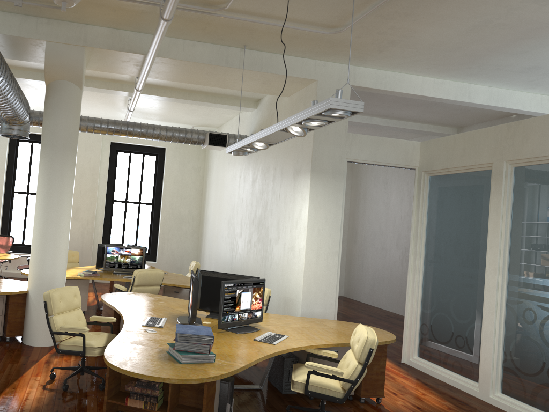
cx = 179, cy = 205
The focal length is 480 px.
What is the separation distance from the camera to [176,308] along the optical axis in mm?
6248

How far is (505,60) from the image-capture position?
6.50 m

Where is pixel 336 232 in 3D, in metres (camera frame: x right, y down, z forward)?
(2.34, 0.40, 7.09)

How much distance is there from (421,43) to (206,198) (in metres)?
7.72

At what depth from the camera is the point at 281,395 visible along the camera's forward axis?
5415 millimetres

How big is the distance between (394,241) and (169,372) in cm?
1045

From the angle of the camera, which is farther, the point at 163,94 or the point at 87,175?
the point at 87,175

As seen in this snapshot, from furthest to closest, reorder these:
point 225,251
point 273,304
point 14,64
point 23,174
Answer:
point 23,174, point 225,251, point 14,64, point 273,304

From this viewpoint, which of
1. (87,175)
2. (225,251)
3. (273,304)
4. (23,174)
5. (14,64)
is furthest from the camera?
(23,174)

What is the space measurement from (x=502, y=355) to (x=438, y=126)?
621 cm

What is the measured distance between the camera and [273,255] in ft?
26.8

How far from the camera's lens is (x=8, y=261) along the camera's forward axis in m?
12.8

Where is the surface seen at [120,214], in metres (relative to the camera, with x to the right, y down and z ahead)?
(-2.60, 0.39, 21.10)

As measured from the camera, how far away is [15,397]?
186 inches

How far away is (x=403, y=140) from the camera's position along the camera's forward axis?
7312mm

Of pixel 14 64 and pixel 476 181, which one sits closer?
pixel 476 181

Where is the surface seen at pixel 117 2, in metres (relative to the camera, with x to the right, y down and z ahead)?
(-0.74, -2.44, 5.71)

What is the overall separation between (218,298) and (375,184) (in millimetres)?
9324

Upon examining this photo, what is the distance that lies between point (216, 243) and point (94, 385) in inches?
272

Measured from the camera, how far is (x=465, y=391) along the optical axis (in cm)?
610

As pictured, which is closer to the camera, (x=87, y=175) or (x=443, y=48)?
(x=443, y=48)

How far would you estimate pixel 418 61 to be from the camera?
680 cm

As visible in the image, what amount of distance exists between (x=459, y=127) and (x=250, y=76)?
6097 millimetres
